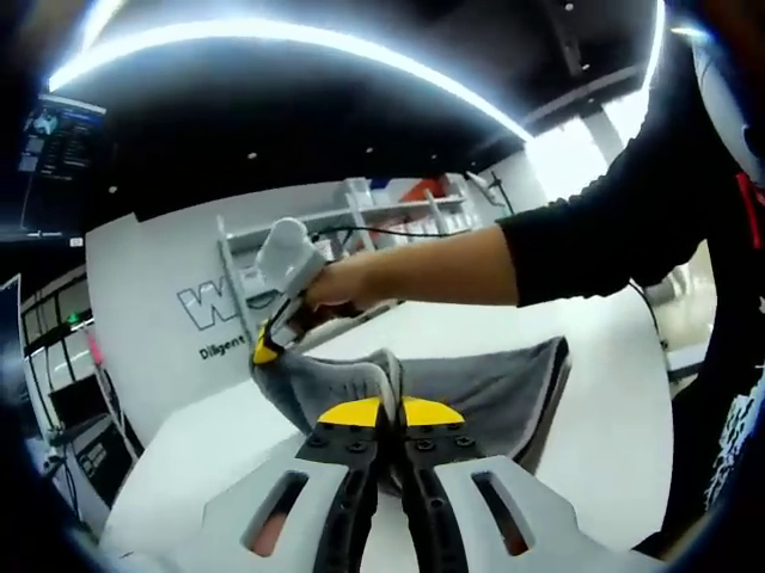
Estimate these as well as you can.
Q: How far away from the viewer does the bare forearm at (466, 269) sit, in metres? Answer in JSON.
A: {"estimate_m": 0.257}
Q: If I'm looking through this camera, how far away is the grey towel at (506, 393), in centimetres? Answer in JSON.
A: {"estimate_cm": 23.7}
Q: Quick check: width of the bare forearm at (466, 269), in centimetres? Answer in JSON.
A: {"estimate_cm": 6.9}
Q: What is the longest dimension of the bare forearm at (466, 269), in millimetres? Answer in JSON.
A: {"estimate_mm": 158}
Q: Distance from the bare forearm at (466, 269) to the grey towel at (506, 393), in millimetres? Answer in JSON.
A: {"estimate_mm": 144}
